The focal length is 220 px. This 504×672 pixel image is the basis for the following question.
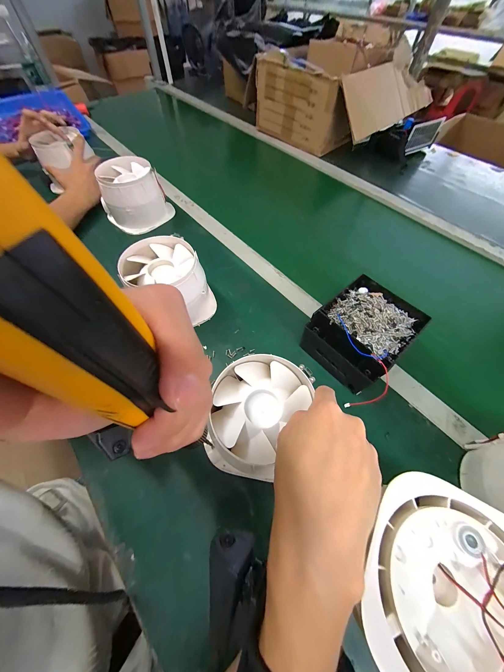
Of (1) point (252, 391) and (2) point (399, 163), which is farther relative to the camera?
(2) point (399, 163)

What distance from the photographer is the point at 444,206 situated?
689 millimetres

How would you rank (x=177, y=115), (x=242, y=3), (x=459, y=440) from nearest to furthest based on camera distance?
1. (x=459, y=440)
2. (x=242, y=3)
3. (x=177, y=115)

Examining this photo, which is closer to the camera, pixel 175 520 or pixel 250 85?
pixel 175 520

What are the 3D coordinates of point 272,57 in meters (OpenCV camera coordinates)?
(0.055, -0.771, 0.622)

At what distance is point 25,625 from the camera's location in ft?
0.739

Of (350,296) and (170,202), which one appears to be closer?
(350,296)

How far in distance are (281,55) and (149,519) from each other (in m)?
1.031

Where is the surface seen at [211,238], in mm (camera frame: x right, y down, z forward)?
(-94, -225, 518)

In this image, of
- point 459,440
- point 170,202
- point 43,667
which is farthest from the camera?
point 170,202

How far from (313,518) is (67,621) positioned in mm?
334

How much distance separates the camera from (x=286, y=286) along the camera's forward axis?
443 mm

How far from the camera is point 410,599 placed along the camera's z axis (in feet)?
0.548

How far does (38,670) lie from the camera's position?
205mm

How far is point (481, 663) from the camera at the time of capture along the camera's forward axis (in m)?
0.163

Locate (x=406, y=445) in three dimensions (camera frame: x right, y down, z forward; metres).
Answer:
(0.204, 0.145, 0.297)

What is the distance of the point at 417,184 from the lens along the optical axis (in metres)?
0.718

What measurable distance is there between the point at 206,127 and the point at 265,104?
0.406 m

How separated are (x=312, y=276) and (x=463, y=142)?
0.994m

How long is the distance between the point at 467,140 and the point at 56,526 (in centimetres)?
188.9

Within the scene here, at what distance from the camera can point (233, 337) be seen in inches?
15.01

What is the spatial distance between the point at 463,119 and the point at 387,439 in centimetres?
161.7

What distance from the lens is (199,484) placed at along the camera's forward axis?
11.05 inches
